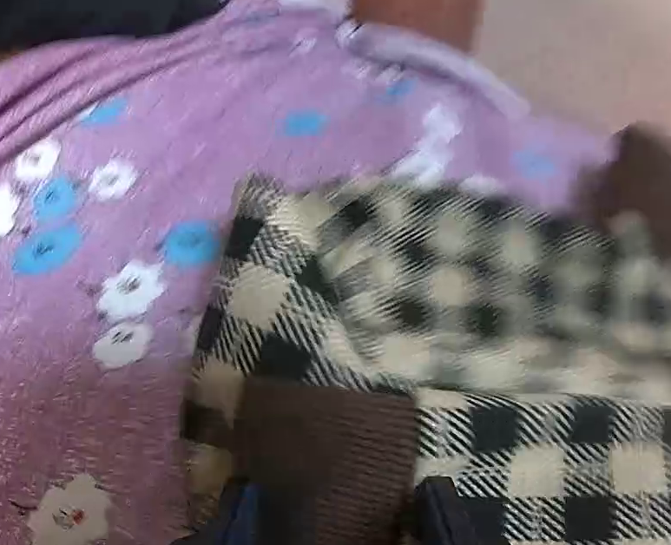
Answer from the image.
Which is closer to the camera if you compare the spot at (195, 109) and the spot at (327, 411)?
Of the spot at (195, 109) and the spot at (327, 411), the lower depth value goes to the spot at (327, 411).
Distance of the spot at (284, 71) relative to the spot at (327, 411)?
The spot at (327, 411) and the spot at (284, 71) are 9.5 inches apart.
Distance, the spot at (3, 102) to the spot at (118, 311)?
Going straight from the spot at (3, 102) to the spot at (118, 311) covers 5.3 inches.
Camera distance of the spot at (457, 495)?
The estimated depth of the spot at (457, 495) from the camera is 3.7 inches.
